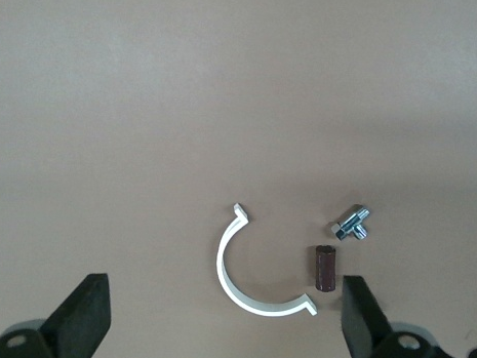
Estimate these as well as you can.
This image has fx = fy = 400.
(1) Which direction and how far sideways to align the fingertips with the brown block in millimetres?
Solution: Right 120 millimeters.
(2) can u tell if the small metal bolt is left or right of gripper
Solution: Right.
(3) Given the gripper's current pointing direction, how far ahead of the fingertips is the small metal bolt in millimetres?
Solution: 400 millimeters.
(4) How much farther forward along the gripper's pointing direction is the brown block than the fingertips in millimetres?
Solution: 398 millimeters.
